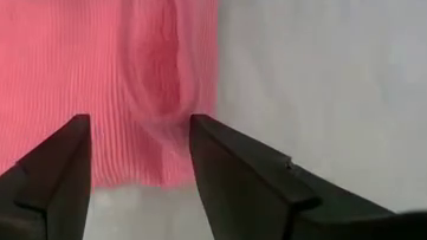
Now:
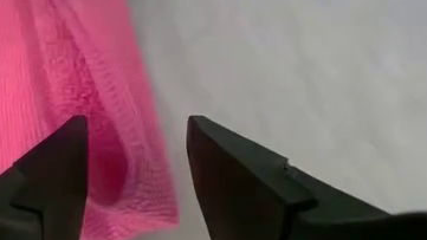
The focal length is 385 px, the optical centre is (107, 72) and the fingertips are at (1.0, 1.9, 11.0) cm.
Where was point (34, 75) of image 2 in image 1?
[123, 25]
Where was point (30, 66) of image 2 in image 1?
[121, 18]
